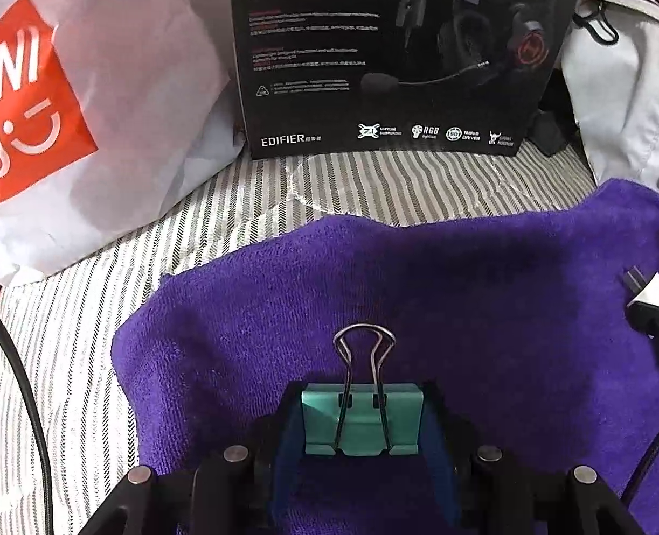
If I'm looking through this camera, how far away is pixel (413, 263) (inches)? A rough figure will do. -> About 5 in.
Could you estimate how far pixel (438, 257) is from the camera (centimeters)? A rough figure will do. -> About 13 cm.
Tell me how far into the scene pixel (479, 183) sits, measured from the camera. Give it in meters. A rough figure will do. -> About 0.21 m.
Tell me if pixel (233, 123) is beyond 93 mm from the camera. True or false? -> True.
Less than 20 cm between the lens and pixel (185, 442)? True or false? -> True.
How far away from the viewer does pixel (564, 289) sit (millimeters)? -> About 147 mm.
